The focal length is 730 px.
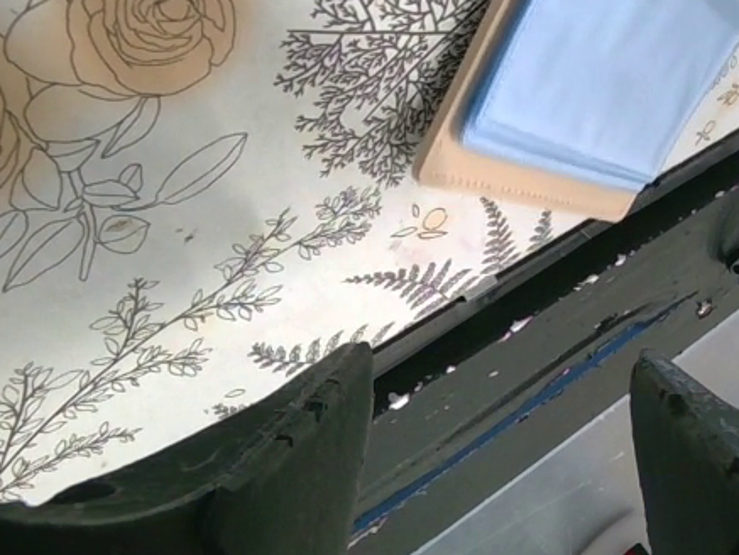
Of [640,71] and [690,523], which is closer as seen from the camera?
[690,523]

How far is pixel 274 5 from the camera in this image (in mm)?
133

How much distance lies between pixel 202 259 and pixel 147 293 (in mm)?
13

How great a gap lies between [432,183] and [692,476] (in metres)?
0.11

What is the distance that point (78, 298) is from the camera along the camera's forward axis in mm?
153

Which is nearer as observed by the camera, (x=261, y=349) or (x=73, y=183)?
(x=73, y=183)

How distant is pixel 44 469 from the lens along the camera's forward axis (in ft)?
0.58

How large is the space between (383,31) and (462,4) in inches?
0.76

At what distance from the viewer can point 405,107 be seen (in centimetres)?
16.3

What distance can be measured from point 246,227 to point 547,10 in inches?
3.17

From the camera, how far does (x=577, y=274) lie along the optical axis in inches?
10.20

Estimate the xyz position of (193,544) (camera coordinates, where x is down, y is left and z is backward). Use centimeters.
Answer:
(2.4, 1.5, -7.0)

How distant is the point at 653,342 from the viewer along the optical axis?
0.34 metres

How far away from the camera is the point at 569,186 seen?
209 millimetres

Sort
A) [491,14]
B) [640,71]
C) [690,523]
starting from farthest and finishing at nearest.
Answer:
[640,71] → [491,14] → [690,523]

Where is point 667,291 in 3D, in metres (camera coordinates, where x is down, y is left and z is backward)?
(0.007, -0.134, -0.311)

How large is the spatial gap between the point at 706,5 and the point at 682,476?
0.462 feet

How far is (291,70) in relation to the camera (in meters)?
0.14

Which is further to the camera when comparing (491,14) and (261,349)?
(261,349)

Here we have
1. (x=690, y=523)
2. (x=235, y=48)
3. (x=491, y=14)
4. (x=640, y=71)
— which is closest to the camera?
(x=690, y=523)

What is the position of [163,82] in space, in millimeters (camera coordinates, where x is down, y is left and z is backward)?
(-33, 34, -132)

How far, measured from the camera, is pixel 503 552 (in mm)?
418

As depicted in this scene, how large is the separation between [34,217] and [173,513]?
86 mm
